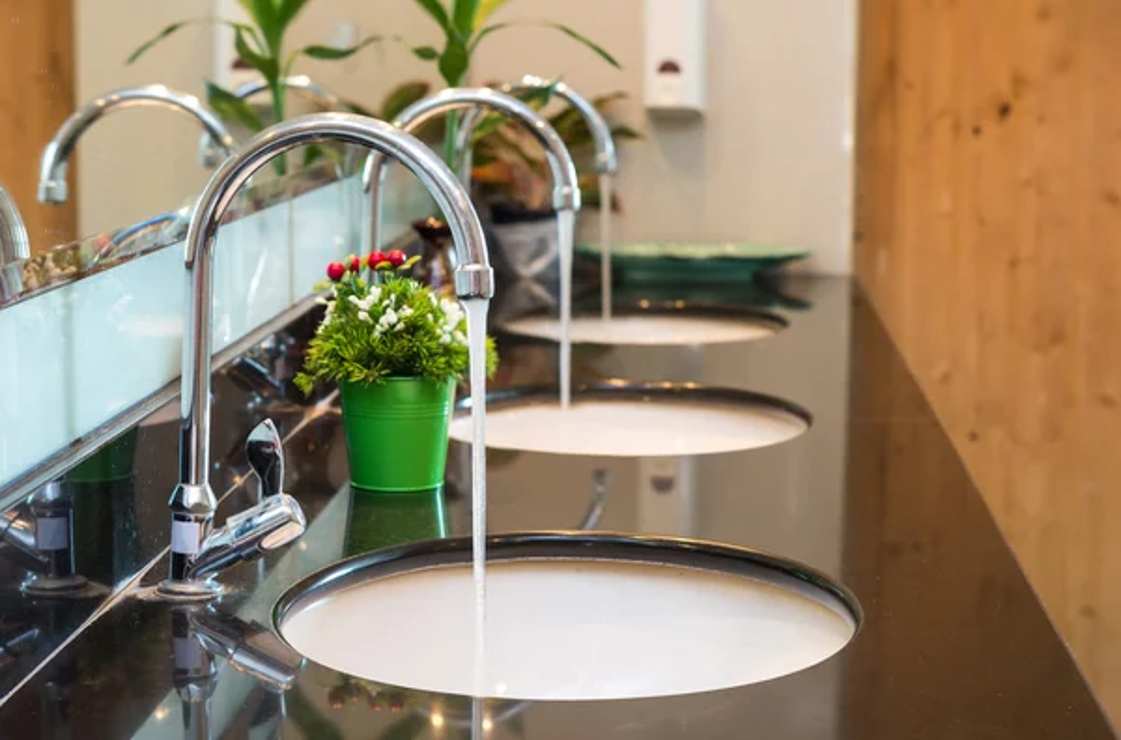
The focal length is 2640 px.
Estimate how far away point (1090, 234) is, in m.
2.930
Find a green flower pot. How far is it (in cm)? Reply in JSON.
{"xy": [397, 432], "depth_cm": 191.6}
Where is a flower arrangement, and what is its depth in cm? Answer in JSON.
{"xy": [385, 327], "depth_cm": 188.4}
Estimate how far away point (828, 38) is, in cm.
334.3
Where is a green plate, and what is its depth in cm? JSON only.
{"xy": [692, 260], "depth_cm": 332.4}
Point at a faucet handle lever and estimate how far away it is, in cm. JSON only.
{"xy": [266, 458], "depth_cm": 168.1}
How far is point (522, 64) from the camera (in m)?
3.370
